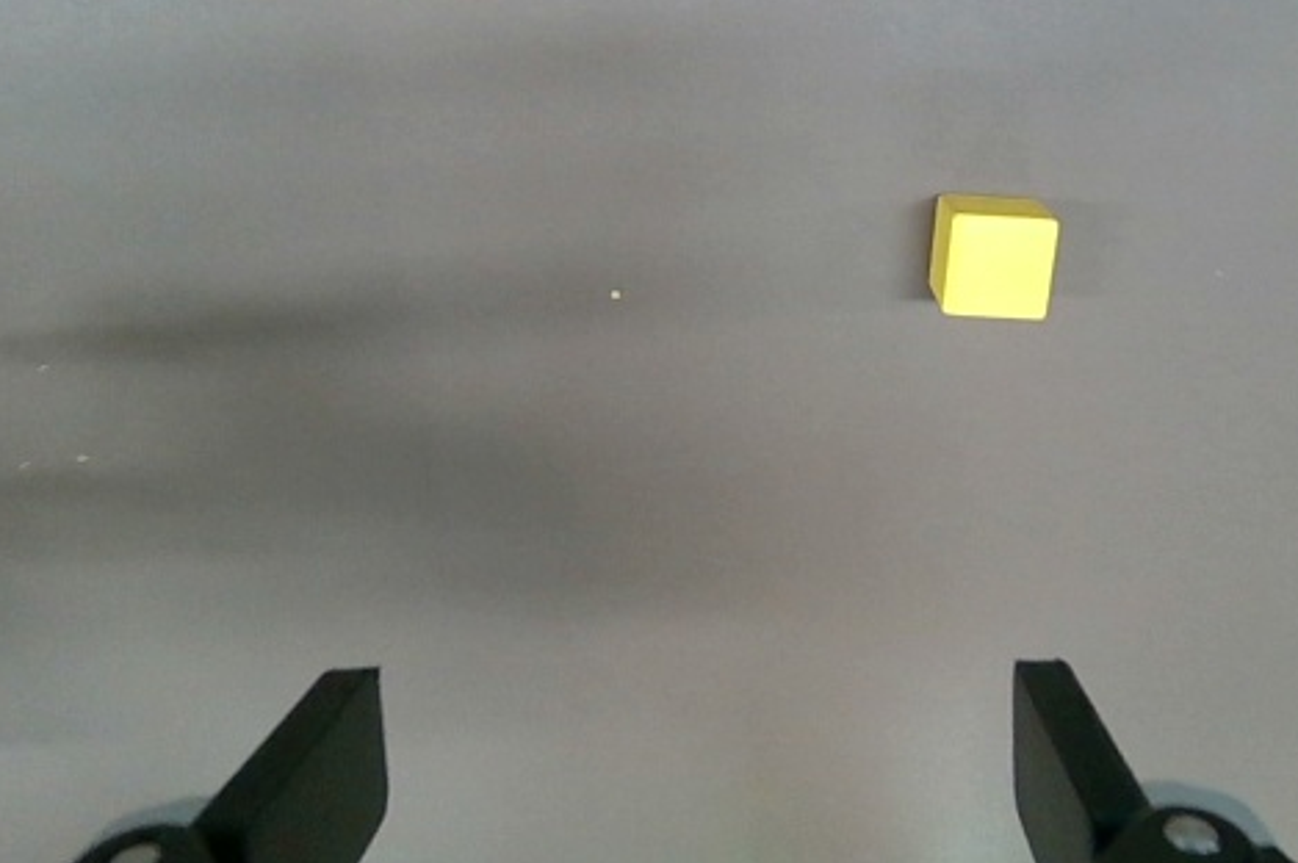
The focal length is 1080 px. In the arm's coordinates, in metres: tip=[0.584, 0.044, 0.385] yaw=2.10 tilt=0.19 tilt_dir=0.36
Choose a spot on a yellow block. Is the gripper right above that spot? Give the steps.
Yellow block: pixel (994, 250)
Where the gripper would land: (765, 182)
Error right in the picture ≈ 0.107 m
Error up in the picture ≈ -0.022 m
Picture right, in the arm's axes = (cos(yaw), sin(yaw)) = (cos(2.10), sin(2.10)) = (-0.505, 0.863)
Picture up, in the arm's axes = (-sin(yaw), cos(yaw)) = (-0.863, -0.505)
Move = error right · picture right + error up · picture up = 0.107 · (-0.505, 0.863) + (-0.022) · (-0.863, -0.505) = (-0.035, 0.103) m
Target = tip + move = (0.584, 0.044) + (-0.035, 0.103) = (0.549, 0.147) m
Distance to move = √((-0.035)² + 0.103²) = 0.109 m
Lined up (within 0.02 m)? 0.109 ≥ 0.02, so no
